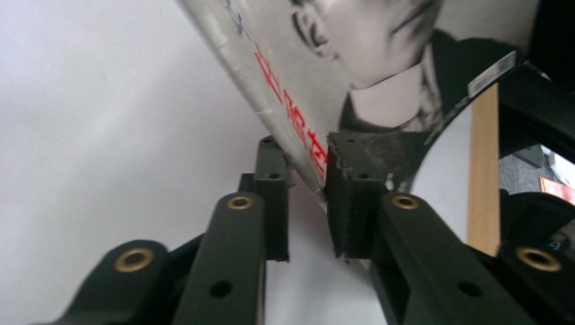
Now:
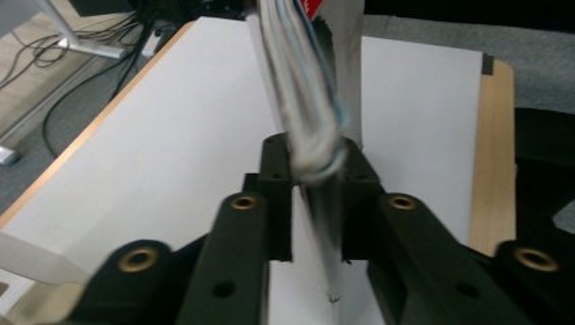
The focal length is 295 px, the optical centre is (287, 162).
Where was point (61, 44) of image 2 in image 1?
out of view
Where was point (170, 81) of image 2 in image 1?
out of view
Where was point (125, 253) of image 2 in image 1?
on the gripper
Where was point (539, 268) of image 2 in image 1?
on the gripper
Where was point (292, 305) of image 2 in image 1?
hidden
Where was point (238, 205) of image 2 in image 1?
on the gripper
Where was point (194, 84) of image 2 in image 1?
out of view
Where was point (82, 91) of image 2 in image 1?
out of view
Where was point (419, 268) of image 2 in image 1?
on the gripper
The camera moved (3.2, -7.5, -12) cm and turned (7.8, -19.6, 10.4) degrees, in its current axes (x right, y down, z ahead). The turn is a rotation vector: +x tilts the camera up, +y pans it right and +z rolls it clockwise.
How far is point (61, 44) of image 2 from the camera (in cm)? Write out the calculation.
Match in image 1: out of view, so can't triangulate
Depth by eye ~ 184.2 cm
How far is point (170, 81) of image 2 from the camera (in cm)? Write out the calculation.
Match in image 1: out of view, so can't triangulate
Depth by eye ~ 48.1 cm
